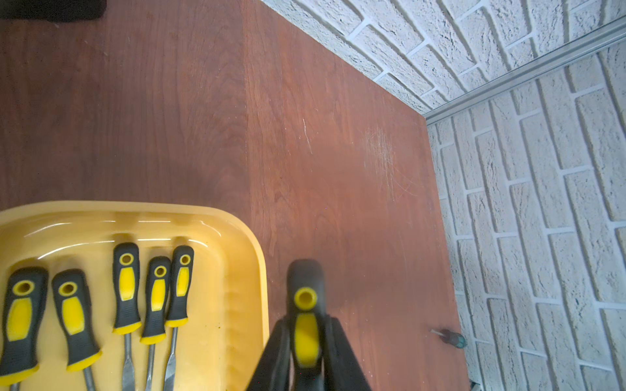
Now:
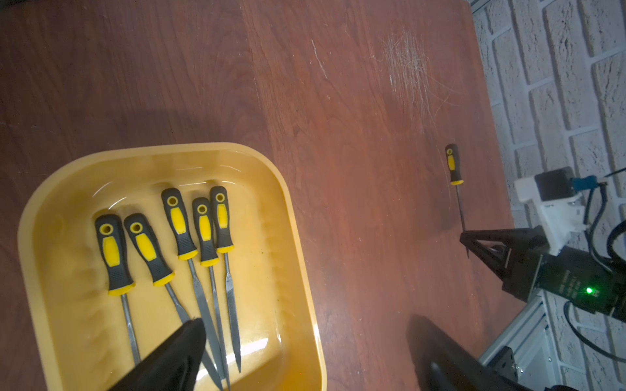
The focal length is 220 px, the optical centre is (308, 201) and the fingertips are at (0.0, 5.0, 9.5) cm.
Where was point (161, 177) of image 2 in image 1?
[120, 227]
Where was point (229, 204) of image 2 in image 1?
[194, 267]
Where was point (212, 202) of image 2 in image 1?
[173, 264]
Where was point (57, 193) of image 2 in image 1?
out of view
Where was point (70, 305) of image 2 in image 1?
out of view
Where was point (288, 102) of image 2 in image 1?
[274, 169]
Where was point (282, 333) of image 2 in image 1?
out of view
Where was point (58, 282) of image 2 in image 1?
out of view
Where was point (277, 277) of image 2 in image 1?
[231, 360]
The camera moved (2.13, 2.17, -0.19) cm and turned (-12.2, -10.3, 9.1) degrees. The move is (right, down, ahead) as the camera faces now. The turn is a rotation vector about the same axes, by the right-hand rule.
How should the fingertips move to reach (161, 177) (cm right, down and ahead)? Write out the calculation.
Match in image 1: (120, 227)
Lens distortion: small, but non-square pixels can throw off triangulation
Depth ≈ 19.7 cm
Right of the camera = (x − centre x) × depth ÷ focal length = (161 − 308) × 19.7 ÷ 220 = -13.2 cm
Down from the camera = (y − centre y) × depth ÷ focal length = (177 − 201) × 19.7 ÷ 220 = -2.1 cm
From the fingertips = (right, down, depth) − fingertips = (-13.2, -2.1, 19.7) − (0.0, 5.0, 9.5) = (-13.2, -7.1, 10.2) cm
Between the fingers? no
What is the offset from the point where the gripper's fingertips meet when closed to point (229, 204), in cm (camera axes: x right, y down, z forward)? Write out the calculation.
Match in image 1: (194, 267)
Lens distortion: small, but non-square pixels can throw off triangulation
Depth ≈ 23.7 cm
Right of the camera = (x − centre x) × depth ÷ focal length = (229 − 308) × 23.7 ÷ 220 = -8.5 cm
Down from the camera = (y − centre y) × depth ÷ focal length = (204 − 201) × 23.7 ÷ 220 = 0.3 cm
From the fingertips = (right, down, depth) − fingertips = (-8.5, 0.3, 23.7) − (0.0, 5.0, 9.5) = (-8.5, -4.7, 14.2) cm
Between the fingers? no
